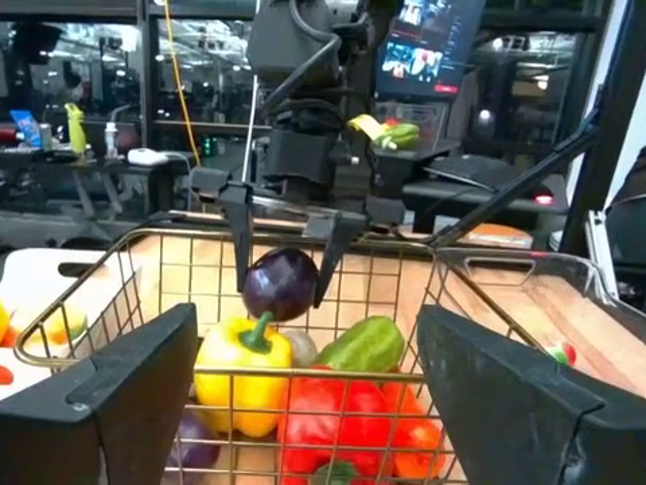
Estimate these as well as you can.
How far ahead of the fingertips, in the direction they point, is the yellow pepper at x=242, y=344? A rough figure will do.
About 18 cm
How far ahead of the fingertips, in the direction they point, is the purple eggplant at x=281, y=280? A rough figure will do.
About 22 cm
Find the gripper displacement, left-right and up-down in the camera view, that aligns it with the yellow pepper at x=242, y=344. A rough figure will do.
3 cm left, 12 cm down
